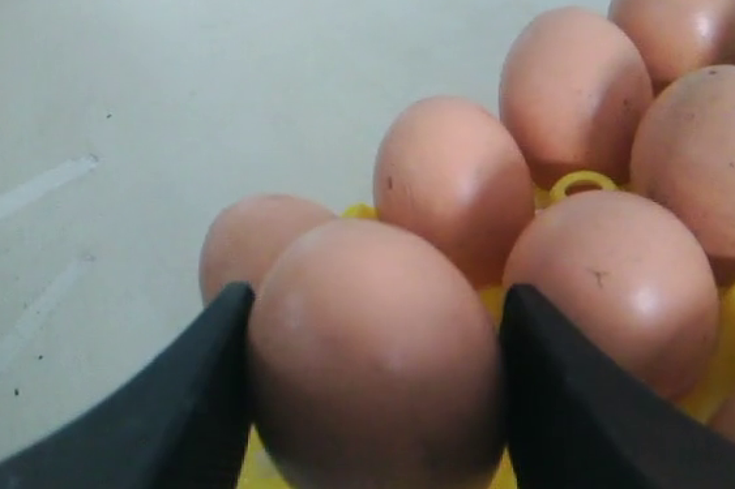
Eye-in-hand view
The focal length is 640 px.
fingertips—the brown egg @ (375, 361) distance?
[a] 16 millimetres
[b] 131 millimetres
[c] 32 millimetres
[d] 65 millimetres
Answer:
[c] 32 millimetres
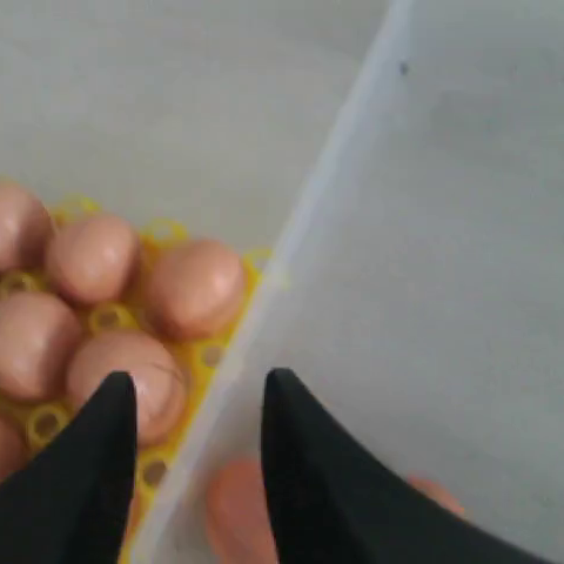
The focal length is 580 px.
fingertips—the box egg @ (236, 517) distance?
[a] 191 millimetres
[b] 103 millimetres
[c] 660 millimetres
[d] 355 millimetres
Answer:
[b] 103 millimetres
